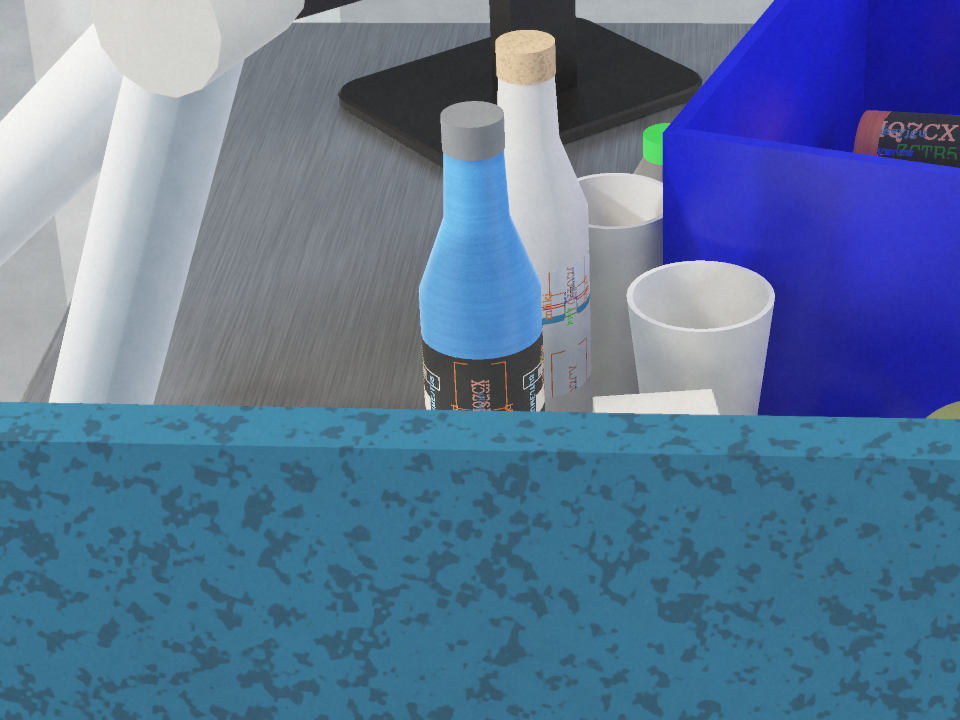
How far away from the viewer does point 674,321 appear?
128.2 centimetres

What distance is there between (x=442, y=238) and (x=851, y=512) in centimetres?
54.9

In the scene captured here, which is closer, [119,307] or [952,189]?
[119,307]

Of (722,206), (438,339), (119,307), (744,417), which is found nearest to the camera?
(744,417)

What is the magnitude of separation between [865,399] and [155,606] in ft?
2.232

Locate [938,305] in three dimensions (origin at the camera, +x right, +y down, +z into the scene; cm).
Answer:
(23.5, -2.8, 124.2)

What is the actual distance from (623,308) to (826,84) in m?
0.284

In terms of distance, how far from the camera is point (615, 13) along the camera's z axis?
12.094ft

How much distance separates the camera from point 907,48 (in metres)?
1.587

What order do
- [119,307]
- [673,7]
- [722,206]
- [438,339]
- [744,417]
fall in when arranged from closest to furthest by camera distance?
1. [744,417]
2. [119,307]
3. [438,339]
4. [722,206]
5. [673,7]

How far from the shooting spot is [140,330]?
37.75 inches

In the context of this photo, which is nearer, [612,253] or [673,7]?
[612,253]

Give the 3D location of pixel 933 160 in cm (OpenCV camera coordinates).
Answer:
(27.7, -12.2, 148.3)

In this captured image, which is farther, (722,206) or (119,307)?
(722,206)

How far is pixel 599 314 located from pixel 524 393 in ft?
0.469

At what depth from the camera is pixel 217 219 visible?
1570 millimetres

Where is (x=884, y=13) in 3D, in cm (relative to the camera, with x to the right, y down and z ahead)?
(26.4, -22.6, 158.1)

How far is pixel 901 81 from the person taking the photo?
5.248 feet

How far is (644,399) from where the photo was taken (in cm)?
120.3

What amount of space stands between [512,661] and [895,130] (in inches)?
34.99

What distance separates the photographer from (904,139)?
149.2 centimetres

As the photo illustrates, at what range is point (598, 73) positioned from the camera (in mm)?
1723

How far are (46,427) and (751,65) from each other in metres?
0.773
